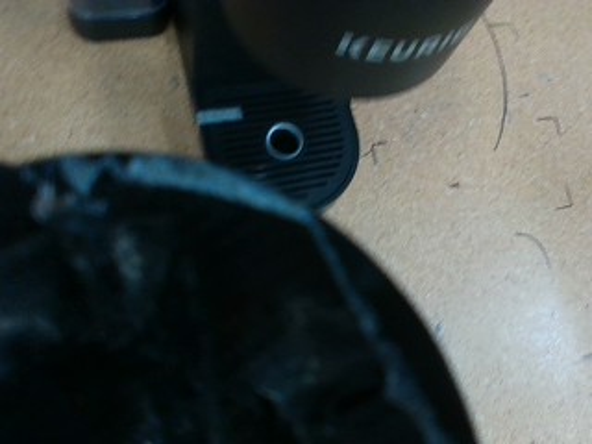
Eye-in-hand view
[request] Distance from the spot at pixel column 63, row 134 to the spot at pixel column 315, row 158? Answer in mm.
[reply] 186 mm.
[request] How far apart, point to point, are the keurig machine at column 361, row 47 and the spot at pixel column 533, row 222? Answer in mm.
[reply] 323 mm.
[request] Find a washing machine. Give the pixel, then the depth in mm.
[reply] Not in view.
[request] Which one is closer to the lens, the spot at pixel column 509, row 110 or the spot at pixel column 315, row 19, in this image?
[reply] The spot at pixel column 315, row 19.
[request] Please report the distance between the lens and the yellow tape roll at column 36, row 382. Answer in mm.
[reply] Not found.
